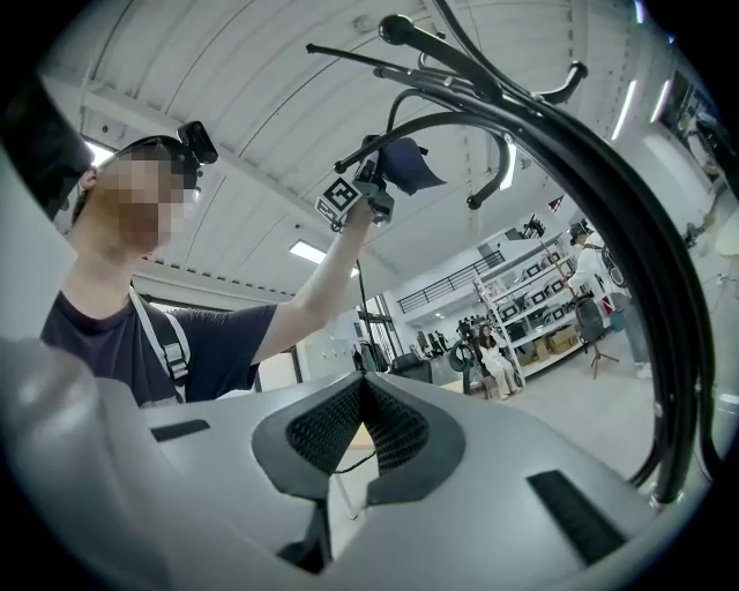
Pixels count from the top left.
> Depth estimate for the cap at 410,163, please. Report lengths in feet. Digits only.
1.1
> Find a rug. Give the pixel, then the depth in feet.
Not found.
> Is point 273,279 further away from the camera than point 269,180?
Yes.
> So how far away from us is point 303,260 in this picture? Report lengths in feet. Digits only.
8.0
